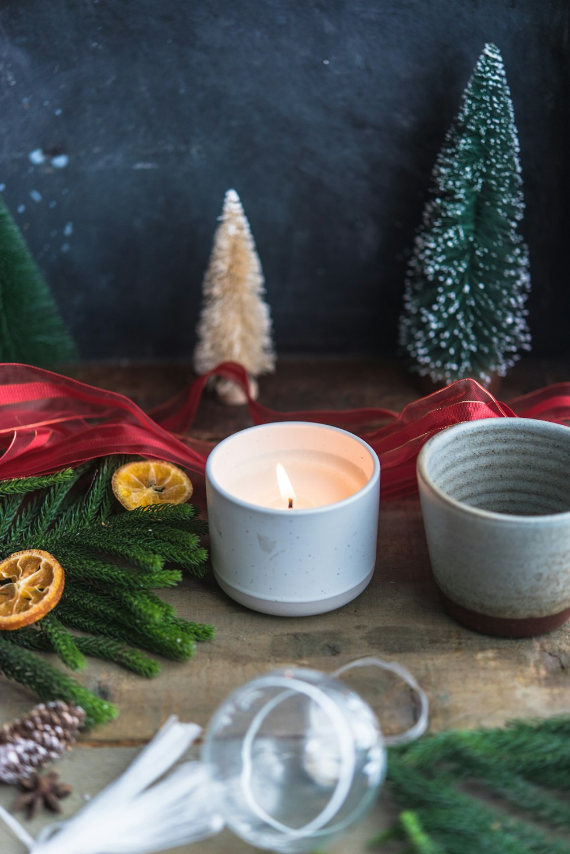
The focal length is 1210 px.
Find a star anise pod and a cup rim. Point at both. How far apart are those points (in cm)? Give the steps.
Star anise pod: pixel (42, 793), depth ~ 52.0 cm
Cup rim: pixel (303, 510), depth ~ 56.4 cm
Difference across the image ~ 16.3 cm
Depth difference = 56.4 - 52.0 = 4.4 cm
Straight-line distance = sqrt(difference across the image**2 + depth difference**2) = sqrt(16.3**2 + 4.4**2) = 16.9 cm
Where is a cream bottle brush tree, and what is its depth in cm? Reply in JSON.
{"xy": [235, 306], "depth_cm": 78.4}
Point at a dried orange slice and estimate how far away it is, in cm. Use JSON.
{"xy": [151, 484], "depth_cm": 66.6}
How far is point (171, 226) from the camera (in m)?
0.811
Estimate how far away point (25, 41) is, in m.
0.737
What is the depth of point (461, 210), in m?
0.744
